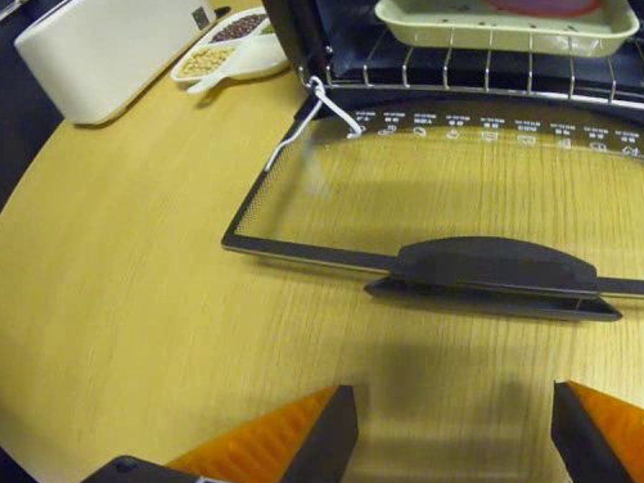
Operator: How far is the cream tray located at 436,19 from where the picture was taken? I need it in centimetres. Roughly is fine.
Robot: 20
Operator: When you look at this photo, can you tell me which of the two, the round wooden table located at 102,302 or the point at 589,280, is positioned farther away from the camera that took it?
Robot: round wooden table located at 102,302
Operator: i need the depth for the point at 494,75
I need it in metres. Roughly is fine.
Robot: 0.21
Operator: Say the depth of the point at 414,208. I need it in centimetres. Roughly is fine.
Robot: 24
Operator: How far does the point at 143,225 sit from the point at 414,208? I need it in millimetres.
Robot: 205
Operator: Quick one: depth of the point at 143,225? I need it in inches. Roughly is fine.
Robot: 12
